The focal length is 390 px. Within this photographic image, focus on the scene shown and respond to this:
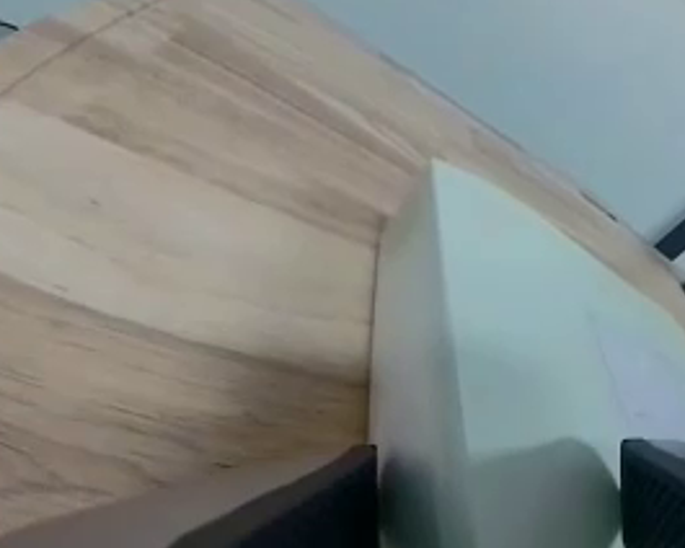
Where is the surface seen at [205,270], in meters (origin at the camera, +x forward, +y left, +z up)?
(0.152, 0.051, 0.001)

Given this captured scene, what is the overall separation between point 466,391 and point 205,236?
118 millimetres

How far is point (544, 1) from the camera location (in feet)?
2.157

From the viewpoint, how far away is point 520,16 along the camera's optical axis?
692 millimetres

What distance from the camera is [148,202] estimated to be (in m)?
0.158

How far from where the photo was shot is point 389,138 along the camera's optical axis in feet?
0.998

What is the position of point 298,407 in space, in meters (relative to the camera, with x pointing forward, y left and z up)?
(0.134, 0.016, -0.044)

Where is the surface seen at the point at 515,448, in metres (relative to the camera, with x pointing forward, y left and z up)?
(0.085, -0.040, -0.044)

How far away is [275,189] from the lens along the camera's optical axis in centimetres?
20.0

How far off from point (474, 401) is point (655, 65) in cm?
109.6

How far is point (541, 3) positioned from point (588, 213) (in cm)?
52.4

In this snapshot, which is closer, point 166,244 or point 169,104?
point 166,244

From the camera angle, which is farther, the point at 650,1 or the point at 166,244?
the point at 650,1

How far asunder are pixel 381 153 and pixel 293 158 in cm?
8.2

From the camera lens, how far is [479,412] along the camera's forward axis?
0.089 metres

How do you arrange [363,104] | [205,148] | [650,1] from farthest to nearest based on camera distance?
[650,1] → [363,104] → [205,148]

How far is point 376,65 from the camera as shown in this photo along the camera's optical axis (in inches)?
16.10

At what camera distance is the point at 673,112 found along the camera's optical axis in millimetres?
761

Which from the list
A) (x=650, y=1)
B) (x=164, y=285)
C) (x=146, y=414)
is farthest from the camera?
(x=650, y=1)

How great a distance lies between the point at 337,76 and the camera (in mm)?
334

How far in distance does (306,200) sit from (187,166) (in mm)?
58

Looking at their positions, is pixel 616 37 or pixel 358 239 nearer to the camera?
pixel 358 239

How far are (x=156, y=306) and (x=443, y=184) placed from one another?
0.344 ft
